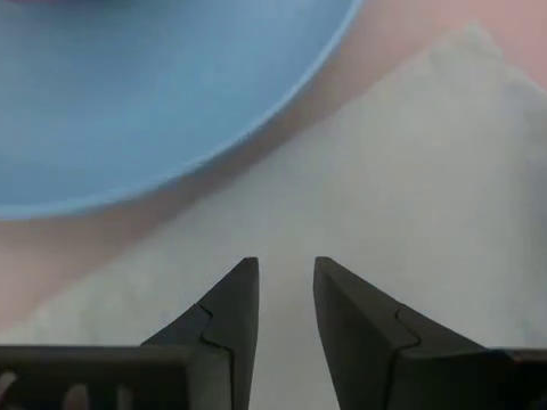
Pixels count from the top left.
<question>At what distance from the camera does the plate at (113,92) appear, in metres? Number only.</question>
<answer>0.15</answer>
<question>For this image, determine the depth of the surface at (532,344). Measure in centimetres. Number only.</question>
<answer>13</answer>
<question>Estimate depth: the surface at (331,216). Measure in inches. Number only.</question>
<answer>6</answer>
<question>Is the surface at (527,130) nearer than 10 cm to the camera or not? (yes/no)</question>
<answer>No</answer>
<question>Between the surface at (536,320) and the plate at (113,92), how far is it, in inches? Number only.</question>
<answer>7</answer>
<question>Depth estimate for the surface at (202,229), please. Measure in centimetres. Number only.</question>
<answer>14</answer>
